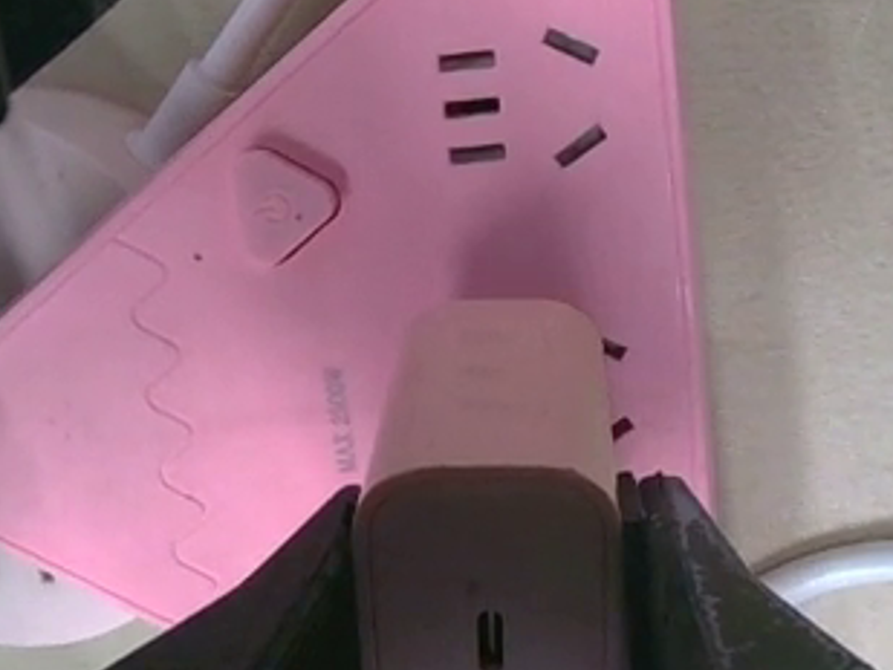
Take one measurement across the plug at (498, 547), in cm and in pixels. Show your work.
Actual span ≈ 2.5 cm
Endpoints: (354, 547), (617, 547)
Span in the image = 617 − 354 = 263 px
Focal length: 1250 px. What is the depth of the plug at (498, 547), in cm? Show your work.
Depth = focal length × actual span / span in the image = 1250 × 2.5 / 263 = 11.9 cm
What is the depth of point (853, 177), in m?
0.203
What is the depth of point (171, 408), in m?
0.179
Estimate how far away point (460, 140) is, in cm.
16.9
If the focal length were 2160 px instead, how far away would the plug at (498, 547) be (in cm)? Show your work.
Depth = focal length × actual span / span in the image = 2160 × 2.5 / 263 = 20.5 cm
